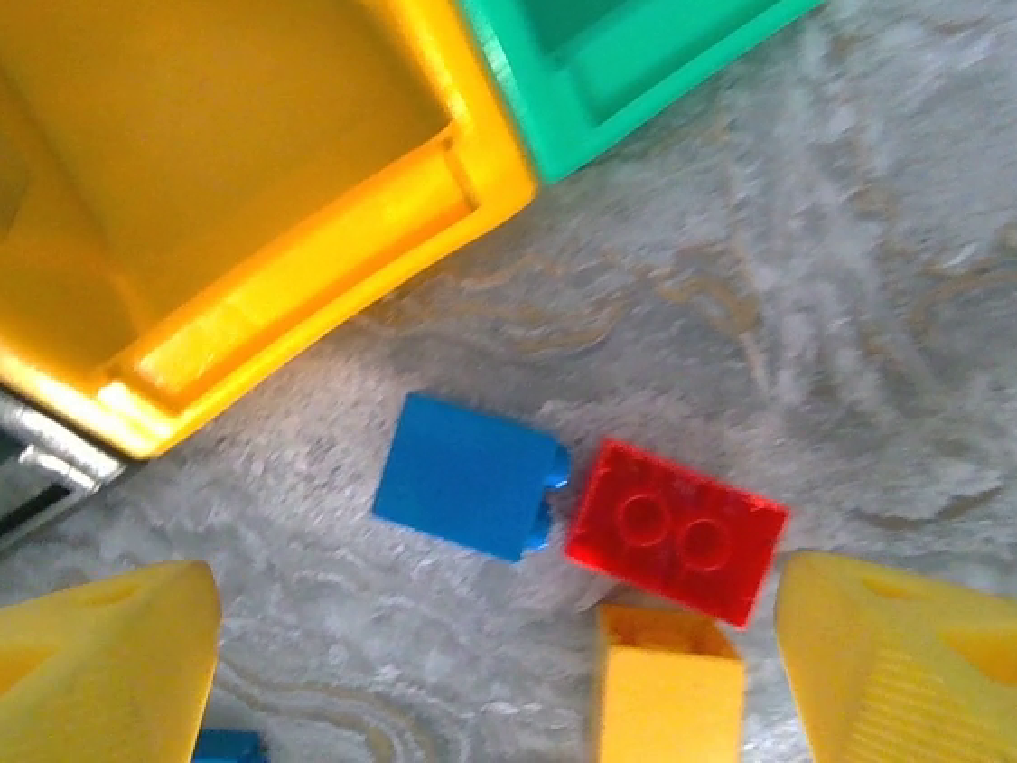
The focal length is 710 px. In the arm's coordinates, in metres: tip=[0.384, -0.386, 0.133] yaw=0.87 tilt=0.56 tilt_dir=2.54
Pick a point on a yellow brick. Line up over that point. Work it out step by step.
Yellow brick: pixel (671, 702)
Spot straight below the gripper: (512, 514)
Offset right in the image ≈ 0.038 m
Offset up in the image ≈ -0.043 m
Image right, in the arm's axes = (cos(yaw), sin(yaw)) = (cos(0.87), sin(0.87)) = (0.645, 0.764)
Image up, in the arm's axes = (-sin(yaw), cos(yaw)) = (-0.764, 0.645)
Move = offset right × image right + offset up × image up = 0.038 × (0.645, 0.764) + (-0.043) × (-0.764, 0.645) = (0.057, 0.001) m
New position = tip + move = (0.384, -0.386) + (0.057, 0.001) = (0.441, -0.385) m
Length of the move = √(0.057² + 0.001²) = 0.057 m
Lined up before moving (within 0.02 m)? 0.057 ≥ 0.02, so no
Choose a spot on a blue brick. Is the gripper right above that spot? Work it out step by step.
Blue brick: pixel (470, 474)
Spot straight below the gripper: (512, 514)
Offset right in the image ≈ -0.009 m
Offset up in the image ≈ 0.009 m
Image right, in the arm's axes = (cos(yaw), sin(yaw)) = (cos(0.87), sin(0.87)) = (0.645, 0.764)
Image up, in the arm's axes = (-sin(yaw), cos(yaw)) = (-0.764, 0.645)
Move = offset right × image right + offset up × image up = -0.009 × (0.645, 0.764) + 0.009 × (-0.764, 0.645) = (-0.013, -0.001) m
New position = tip + move = (0.384, -0.386) + (-0.013, -0.001) = (0.371, -0.387) m
Length of the move = √((-0.013)² + (-0.001)²) = 0.013 m
Lined up (within 0.02 m)? 0.013 < 0.02, so yes
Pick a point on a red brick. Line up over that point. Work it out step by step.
Red brick: pixel (676, 528)
Spot straight below the gripper: (512, 514)
Offset right in the image ≈ 0.041 m
Offset up in the image ≈ -0.005 m
Image right, in the arm's axes = (cos(yaw), sin(yaw)) = (cos(0.87), sin(0.87)) = (0.645, 0.764)
Image up, in the arm's axes = (-sin(yaw), cos(yaw)) = (-0.764, 0.645)
Move = offset right × image right + offset up × image up = 0.041 × (0.645, 0.764) + (-0.005) × (-0.764, 0.645) = (0.030, 0.028) m
New position = tip + move = (0.384, -0.386) + (0.030, 0.028) = (0.414, -0.358) m
Length of the move = √(0.030² + 0.028²) = 0.041 m
Lined up before moving (within 0.02 m)? 0.041 ≥ 0.02, so no
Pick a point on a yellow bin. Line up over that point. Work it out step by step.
Yellow bin: pixel (167, 167)
Spot straight below the gripper: (512, 514)
Offset right in the image ≈ -0.102 m
Offset up in the image ≈ 0.096 m
Image right, in the arm's axes = (cos(yaw), sin(yaw)) = (cos(0.87), sin(0.87)) = (0.645, 0.764)
Image up, in the arm's axes = (-sin(yaw), cos(yaw)) = (-0.764, 0.645)
Move = offset right × image right + offset up × image up = -0.102 × (0.645, 0.764) + 0.096 × (-0.764, 0.645) = (-0.139, -0.016) m
New position = tip + move = (0.384, -0.386) + (-0.139, -0.016) = (0.245, -0.402) m
Length of the move = √((-0.139)² + (-0.016)²) = 0.140 m
Lined up before moving (within 0.02 m)? 0.140 ≥ 0.02, so no
